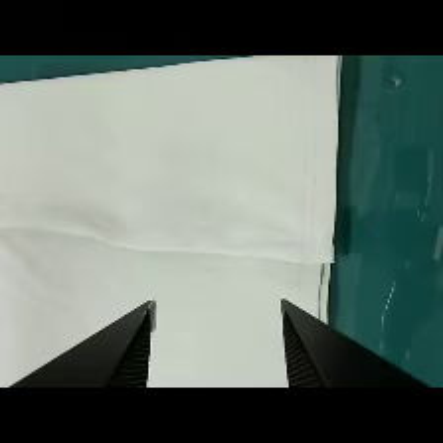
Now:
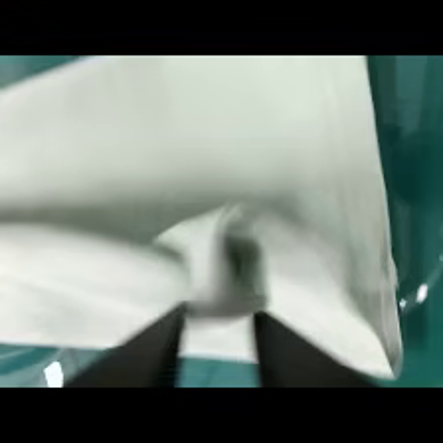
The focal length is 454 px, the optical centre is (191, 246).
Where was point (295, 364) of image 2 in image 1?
on the gripper
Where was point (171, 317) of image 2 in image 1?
on the gripper
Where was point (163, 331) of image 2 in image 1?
on the gripper
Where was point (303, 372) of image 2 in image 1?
on the gripper
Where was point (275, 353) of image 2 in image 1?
on the gripper
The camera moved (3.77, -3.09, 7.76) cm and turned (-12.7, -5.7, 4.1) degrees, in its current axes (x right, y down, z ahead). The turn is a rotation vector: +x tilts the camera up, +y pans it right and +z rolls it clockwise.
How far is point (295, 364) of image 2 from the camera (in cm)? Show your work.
In image 1: it moves with the camera, so can't triangulate
Depth by eye ≈ 11.3 cm
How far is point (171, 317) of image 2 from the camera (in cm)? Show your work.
In image 1: it moves with the camera, so can't triangulate
Depth by eye ≈ 14.9 cm
